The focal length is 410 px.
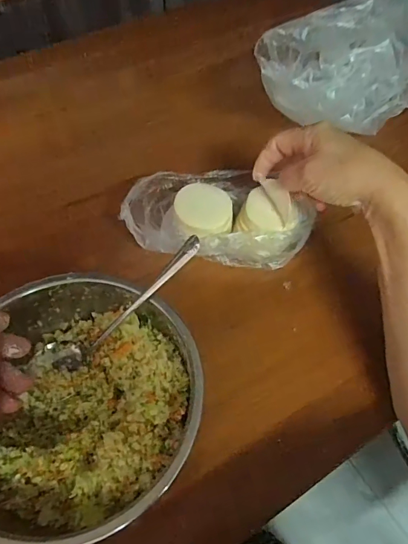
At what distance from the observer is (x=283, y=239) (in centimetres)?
42.2

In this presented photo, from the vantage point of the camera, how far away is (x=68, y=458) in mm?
285

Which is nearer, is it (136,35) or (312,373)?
(312,373)

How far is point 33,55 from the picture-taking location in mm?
788

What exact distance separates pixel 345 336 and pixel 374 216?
11.7 centimetres

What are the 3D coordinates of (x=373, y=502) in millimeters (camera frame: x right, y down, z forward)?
(436, 594, 1033)

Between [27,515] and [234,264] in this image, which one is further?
[234,264]

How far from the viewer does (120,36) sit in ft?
2.809

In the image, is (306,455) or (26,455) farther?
(306,455)

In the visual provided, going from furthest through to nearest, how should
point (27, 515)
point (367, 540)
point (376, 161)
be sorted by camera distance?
point (367, 540)
point (376, 161)
point (27, 515)

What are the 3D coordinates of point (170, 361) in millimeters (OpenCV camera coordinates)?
(-26, 71, 320)

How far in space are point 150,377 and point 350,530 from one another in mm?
974

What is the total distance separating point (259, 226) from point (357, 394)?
18.4cm

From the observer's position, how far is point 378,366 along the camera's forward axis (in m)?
0.366

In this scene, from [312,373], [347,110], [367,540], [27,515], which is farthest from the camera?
[367,540]

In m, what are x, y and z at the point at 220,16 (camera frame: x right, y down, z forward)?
(0.039, -0.588, 0.970)

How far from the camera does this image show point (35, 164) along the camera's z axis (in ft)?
2.925

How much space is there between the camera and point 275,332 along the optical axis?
0.405 metres

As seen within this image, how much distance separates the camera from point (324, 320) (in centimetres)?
39.7

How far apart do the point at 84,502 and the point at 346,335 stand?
262 millimetres

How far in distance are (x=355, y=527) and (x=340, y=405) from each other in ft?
2.831

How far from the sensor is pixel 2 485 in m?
0.286

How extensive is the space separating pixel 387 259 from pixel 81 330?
0.875 feet
